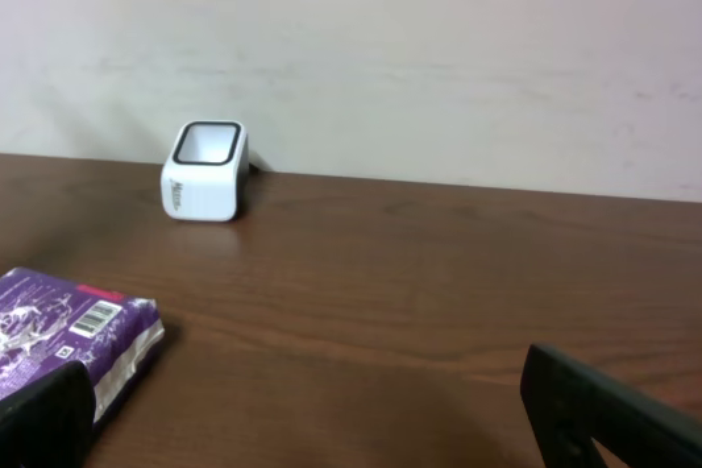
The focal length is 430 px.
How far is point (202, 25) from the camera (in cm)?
54.3
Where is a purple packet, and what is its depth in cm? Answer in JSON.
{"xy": [38, 322], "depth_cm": 26.5}
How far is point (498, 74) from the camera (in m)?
0.507
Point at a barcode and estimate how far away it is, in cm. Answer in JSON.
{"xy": [103, 311], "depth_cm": 28.1}
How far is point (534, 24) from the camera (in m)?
0.475
